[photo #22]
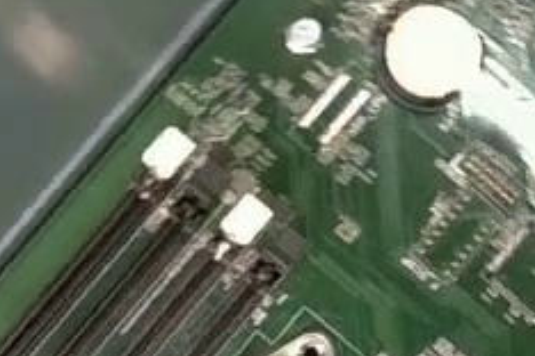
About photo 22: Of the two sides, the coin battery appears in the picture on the right.
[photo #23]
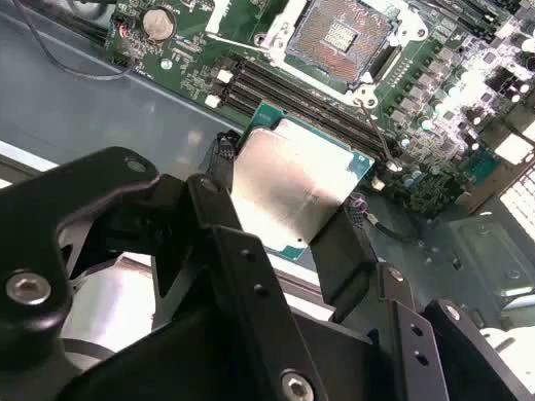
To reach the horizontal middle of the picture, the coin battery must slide right.
